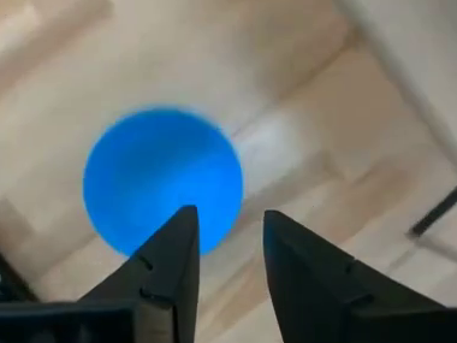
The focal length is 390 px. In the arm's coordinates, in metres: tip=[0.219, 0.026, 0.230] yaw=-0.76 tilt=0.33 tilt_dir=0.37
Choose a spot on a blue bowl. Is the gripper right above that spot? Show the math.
Blue bowl: at (164, 164)
Where the gripper would land: (174, 168)
Offset right in the picture: about -0.009 m
Offset up in the picture: about 0.004 m
Picture right, in the arm's axes = (cos(yaw), sin(yaw)) = (cos(-0.76), sin(-0.76)) = (0.725, -0.689)
Picture up, in the arm's axes = (-sin(yaw), cos(yaw)) = (0.689, 0.725)
Move = offset right * picture right + offset up * picture up = -0.009 * (0.725, -0.689) + 0.004 * (0.689, 0.725) = (-0.004, 0.009) m
Target = tip + move = (0.219, 0.026) + (-0.004, 0.009) = (0.215, 0.035) m
Distance to move = sqrt((-0.004)^2 + 0.009^2) = 0.010 m
Lined up (within 0.02 m)? 0.010 < 0.02, so yes
